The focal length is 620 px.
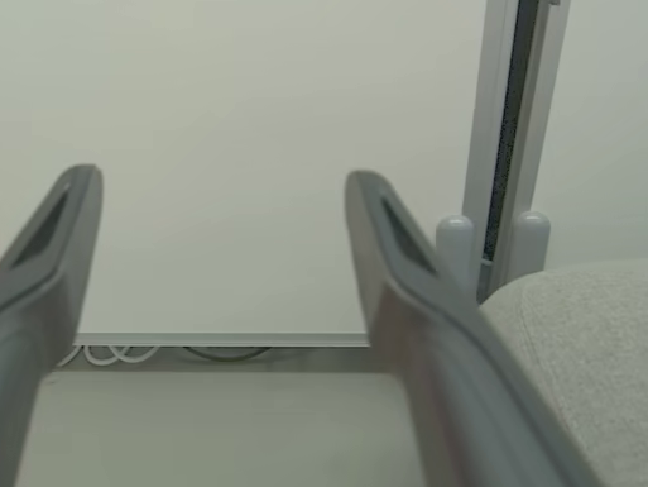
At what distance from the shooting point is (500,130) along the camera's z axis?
2.185 feet

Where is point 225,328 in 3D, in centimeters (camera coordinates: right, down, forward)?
(-12.1, 10.1, 76.2)

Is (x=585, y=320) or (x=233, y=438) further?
(x=233, y=438)

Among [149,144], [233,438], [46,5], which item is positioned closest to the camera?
[46,5]

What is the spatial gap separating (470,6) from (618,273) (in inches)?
11.16

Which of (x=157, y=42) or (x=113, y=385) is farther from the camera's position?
(x=113, y=385)

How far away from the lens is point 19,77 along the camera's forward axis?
57.4 cm

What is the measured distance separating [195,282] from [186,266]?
0.99 inches

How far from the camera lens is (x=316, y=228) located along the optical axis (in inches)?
27.46

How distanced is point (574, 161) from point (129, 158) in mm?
469

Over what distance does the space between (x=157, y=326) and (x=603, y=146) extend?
1.758 ft

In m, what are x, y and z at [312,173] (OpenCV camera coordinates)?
(-0.013, -0.074, 0.661)

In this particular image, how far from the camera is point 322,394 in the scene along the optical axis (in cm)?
81.0

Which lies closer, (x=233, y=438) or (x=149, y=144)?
(x=149, y=144)

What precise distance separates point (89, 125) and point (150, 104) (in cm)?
7.1

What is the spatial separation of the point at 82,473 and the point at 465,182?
1.707ft

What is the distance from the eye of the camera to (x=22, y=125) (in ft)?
1.972

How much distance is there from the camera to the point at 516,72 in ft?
2.061

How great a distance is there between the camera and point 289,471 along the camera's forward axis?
71.0 centimetres

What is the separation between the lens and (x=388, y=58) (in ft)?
1.974

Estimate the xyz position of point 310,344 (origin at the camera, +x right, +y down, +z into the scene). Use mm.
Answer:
(-20, 121, 785)

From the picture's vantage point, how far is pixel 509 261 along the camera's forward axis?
2.441 feet

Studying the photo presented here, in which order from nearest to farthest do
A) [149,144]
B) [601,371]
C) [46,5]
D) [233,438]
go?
[601,371] → [46,5] → [149,144] → [233,438]
